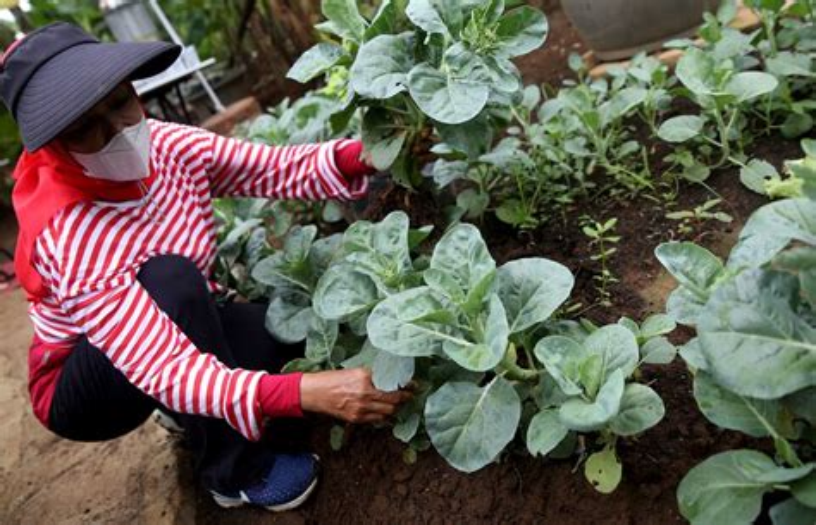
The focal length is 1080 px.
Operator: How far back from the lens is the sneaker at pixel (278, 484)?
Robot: 6.5 feet
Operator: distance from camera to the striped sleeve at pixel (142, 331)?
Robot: 5.9 feet
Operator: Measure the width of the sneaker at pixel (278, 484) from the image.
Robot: 0.3 feet
